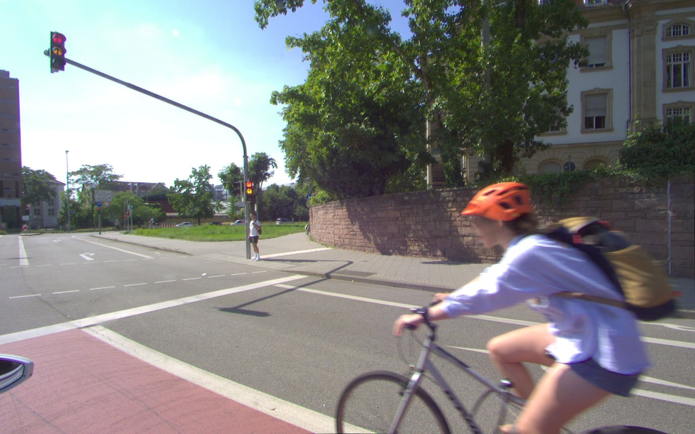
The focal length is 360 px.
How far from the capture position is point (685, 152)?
26.8ft

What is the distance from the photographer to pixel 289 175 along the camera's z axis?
128ft

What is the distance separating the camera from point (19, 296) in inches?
294

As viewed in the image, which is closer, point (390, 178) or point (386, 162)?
point (386, 162)

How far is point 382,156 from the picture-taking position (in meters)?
14.6

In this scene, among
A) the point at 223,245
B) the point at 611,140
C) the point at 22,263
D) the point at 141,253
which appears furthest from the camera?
the point at 611,140

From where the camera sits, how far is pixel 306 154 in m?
39.3

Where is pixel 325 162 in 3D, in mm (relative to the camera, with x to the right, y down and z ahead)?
(-975, -2591, 15704)

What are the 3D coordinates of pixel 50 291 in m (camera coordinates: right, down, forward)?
(-6.76, 1.48, 8.07)

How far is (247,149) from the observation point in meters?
14.9

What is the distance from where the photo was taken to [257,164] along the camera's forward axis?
174ft

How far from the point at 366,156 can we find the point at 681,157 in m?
9.01

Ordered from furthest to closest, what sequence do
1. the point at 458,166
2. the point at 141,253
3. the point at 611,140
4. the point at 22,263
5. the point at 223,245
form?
the point at 611,140, the point at 223,245, the point at 141,253, the point at 22,263, the point at 458,166

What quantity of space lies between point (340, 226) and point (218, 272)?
25.6 feet

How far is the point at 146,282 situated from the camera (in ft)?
30.3

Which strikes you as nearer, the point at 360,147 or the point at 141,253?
the point at 360,147

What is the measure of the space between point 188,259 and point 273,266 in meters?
5.05

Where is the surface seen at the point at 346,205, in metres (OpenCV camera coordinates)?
(-0.08, -0.82, 17.16)

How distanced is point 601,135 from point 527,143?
1598cm

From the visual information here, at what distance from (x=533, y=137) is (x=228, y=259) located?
13.4 metres

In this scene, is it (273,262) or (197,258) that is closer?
(273,262)

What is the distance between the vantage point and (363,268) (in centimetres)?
1097

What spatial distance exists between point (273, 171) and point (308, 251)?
38.5m
